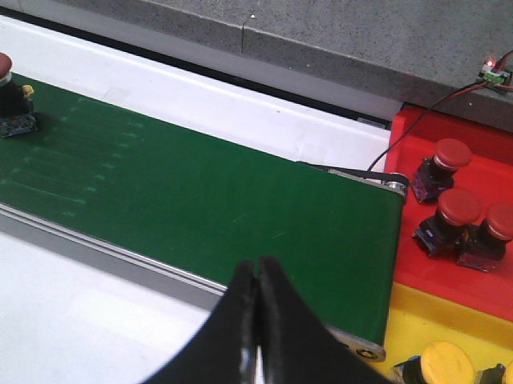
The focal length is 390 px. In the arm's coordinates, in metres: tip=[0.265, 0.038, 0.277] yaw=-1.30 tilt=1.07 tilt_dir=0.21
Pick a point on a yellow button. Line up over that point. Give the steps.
Yellow button: at (446, 364)
Where the gripper would land: below the image
Offset right in the image ≈ 0.148 m
Offset up in the image ≈ 0.033 m
Image right, in the arm's axes = (cos(yaw), sin(yaw)) = (cos(-1.30), sin(-1.30)) = (0.267, -0.964)
Image up, in the arm's axes = (-sin(yaw), cos(yaw)) = (0.964, 0.267)
Move = offset right · image right + offset up · image up = 0.148 · (0.267, -0.964) + 0.033 · (0.964, 0.267) = (0.071, -0.134) m
Goal = tip + move = (0.265, 0.038) + (0.071, -0.134) = (0.336, -0.096) m
Distance to move = √(0.071² + (-0.134)²) = 0.152 m
Lined up before the move (within 0.02 m)? 0.152 ≥ 0.02, so no
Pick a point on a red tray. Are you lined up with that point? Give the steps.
Red tray: at (483, 291)
Where the gripper would land: below the image
Offset right in the image ≈ 0.248 m
Offset up in the image ≈ 0.122 m
Image right, in the arm's axes = (cos(yaw), sin(yaw)) = (cos(-1.30), sin(-1.30)) = (0.267, -0.964)
Image up, in the arm's axes = (-sin(yaw), cos(yaw)) = (0.964, 0.267)
Move = offset right · image right + offset up · image up = 0.248 · (0.267, -0.964) + 0.122 · (0.964, 0.267) = (0.184, -0.206) m
Goal = tip + move = (0.265, 0.038) + (0.184, -0.206) = (0.449, -0.168) m
Distance to move = √(0.184² + (-0.206)²) = 0.276 m
Lined up (within 0.02 m)? 0.276 ≥ 0.02, so no
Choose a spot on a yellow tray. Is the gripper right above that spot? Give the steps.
Yellow tray: at (422, 319)
Where the gripper would land: below the image
Offset right in the image ≈ 0.177 m
Offset up in the image ≈ 0.093 m
Image right, in the arm's axes = (cos(yaw), sin(yaw)) = (cos(-1.30), sin(-1.30)) = (0.267, -0.964)
Image up, in the arm's axes = (-sin(yaw), cos(yaw)) = (0.964, 0.267)
Move = offset right · image right + offset up · image up = 0.177 · (0.267, -0.964) + 0.093 · (0.964, 0.267) = (0.137, -0.146) m
Goal = tip + move = (0.265, 0.038) + (0.137, -0.146) = (0.402, -0.108) m
Distance to move = √(0.137² + (-0.146)²) = 0.200 m
Lined up (within 0.02 m)? 0.200 ≥ 0.02, so no
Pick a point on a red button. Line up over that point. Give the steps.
Red button: at (458, 206)
Where the gripper would land: below the image
Offset right in the image ≈ 0.202 m
Offset up in the image ≈ 0.169 m
Image right, in the arm's axes = (cos(yaw), sin(yaw)) = (cos(-1.30), sin(-1.30)) = (0.267, -0.964)
Image up, in the arm's axes = (-sin(yaw), cos(yaw)) = (0.964, 0.267)
Move = offset right · image right + offset up · image up = 0.202 · (0.267, -0.964) + 0.169 · (0.964, 0.267) = (0.217, -0.150) m
Goal = tip + move = (0.265, 0.038) + (0.217, -0.150) = (0.482, -0.112) m
Distance to move = √(0.217² + (-0.150)²) = 0.264 m
Lined up before the move (within 0.02 m)? 0.264 ≥ 0.02, so no
